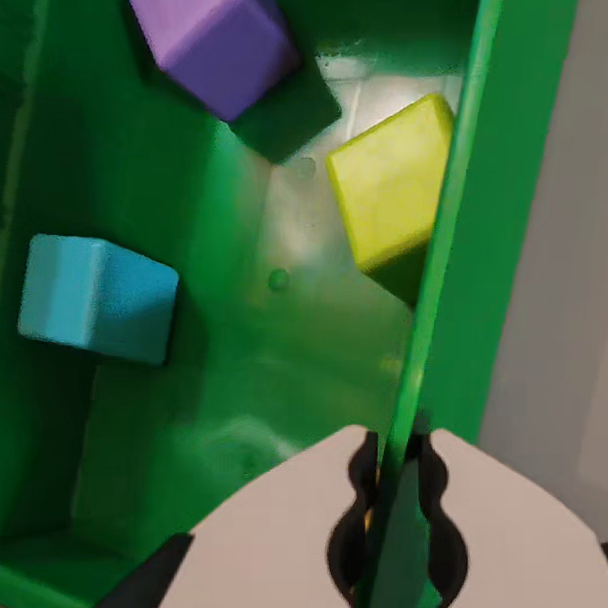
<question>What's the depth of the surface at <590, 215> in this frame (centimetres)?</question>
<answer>21.3 cm.</answer>
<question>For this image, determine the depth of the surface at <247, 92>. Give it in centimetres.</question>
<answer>28.1 cm.</answer>
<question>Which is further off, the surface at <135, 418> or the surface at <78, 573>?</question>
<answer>The surface at <135, 418>.</answer>
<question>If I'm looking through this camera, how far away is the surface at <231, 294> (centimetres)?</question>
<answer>27.8 cm.</answer>
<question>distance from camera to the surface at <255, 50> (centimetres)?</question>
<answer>26.8 cm.</answer>
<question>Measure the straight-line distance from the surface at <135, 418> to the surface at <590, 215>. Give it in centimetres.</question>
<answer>20.3 cm.</answer>
